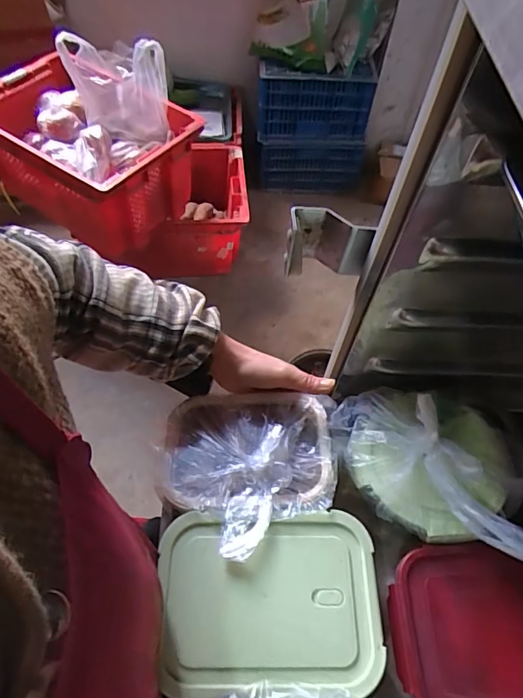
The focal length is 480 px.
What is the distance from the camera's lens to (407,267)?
1.220ft

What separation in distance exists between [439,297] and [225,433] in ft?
0.79

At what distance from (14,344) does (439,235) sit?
281mm

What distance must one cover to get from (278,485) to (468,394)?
0.762 ft

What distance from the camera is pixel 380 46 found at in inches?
55.76

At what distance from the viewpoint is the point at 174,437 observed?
1.616ft

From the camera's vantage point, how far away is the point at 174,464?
18.29 inches

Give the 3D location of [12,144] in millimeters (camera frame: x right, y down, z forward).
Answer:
(-670, -550, 1290)

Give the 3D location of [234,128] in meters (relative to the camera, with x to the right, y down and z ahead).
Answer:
(-0.094, -0.777, 1.686)

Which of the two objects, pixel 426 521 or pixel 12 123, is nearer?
pixel 426 521

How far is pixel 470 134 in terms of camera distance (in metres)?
0.27

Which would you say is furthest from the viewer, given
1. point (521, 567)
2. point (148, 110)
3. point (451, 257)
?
point (148, 110)

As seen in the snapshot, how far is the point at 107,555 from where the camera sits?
269 mm

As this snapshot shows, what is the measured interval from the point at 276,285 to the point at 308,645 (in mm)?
1353

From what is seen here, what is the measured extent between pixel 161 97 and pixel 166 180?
0.22 meters

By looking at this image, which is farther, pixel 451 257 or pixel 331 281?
pixel 331 281

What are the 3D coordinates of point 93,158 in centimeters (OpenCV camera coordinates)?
(-47.1, -53.3, 134.0)

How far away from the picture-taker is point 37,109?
146.3 cm

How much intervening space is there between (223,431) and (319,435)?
0.315ft

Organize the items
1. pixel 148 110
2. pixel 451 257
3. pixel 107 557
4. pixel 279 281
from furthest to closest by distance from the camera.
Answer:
pixel 279 281, pixel 148 110, pixel 451 257, pixel 107 557

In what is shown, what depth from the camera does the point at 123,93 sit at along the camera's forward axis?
1.35m

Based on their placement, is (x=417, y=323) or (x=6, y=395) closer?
(x=6, y=395)

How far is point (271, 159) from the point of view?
5.586 feet
